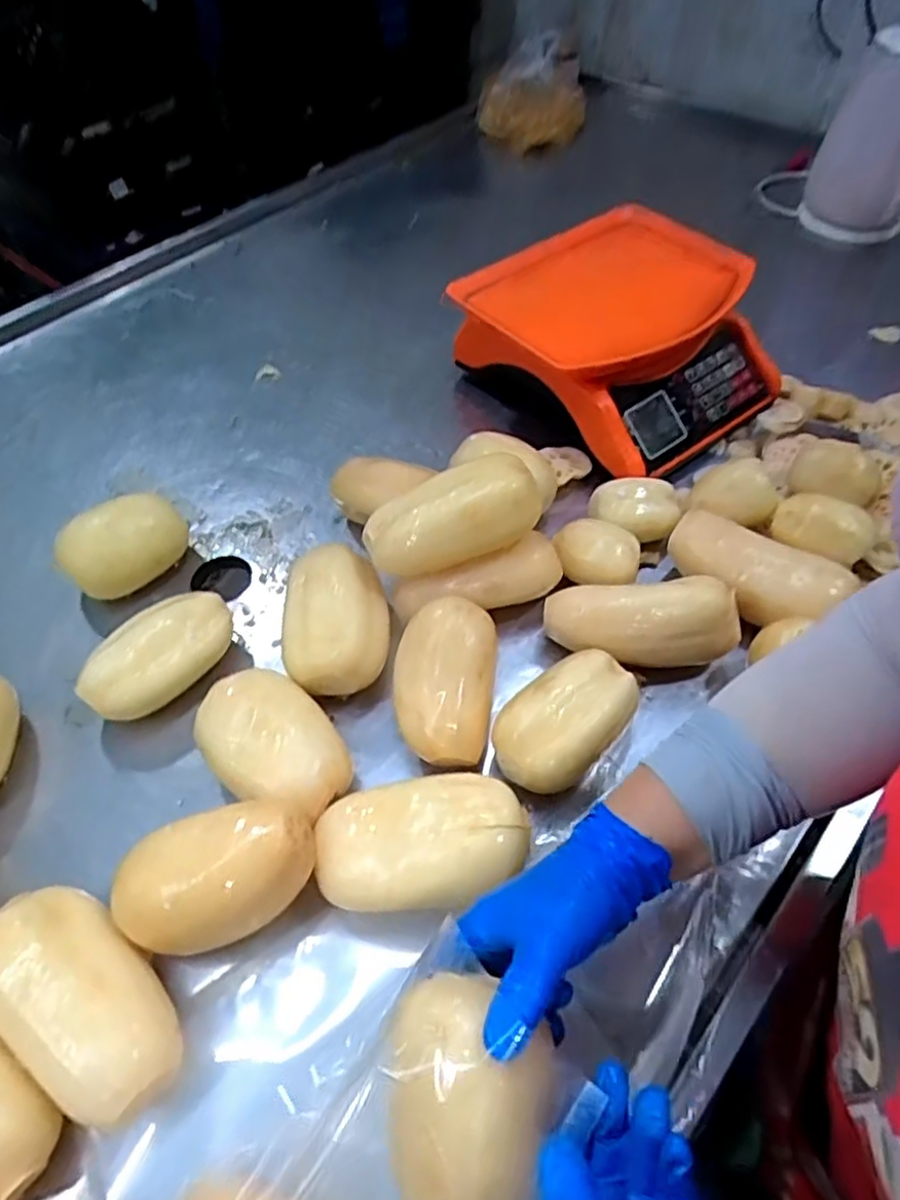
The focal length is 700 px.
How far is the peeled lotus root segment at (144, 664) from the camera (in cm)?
58.7
